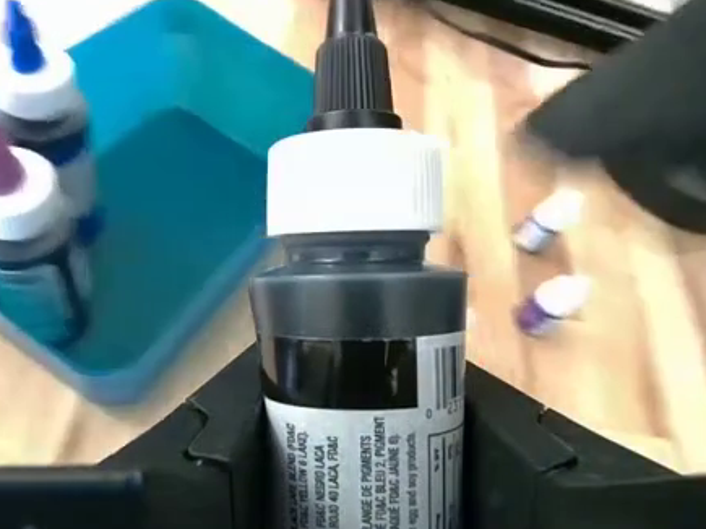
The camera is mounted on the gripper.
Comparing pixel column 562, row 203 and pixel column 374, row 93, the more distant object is pixel column 562, row 203.
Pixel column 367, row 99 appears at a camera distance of 7.7 cm.
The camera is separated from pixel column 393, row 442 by 6.8 cm.
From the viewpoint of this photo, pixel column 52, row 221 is 16.2 cm away.
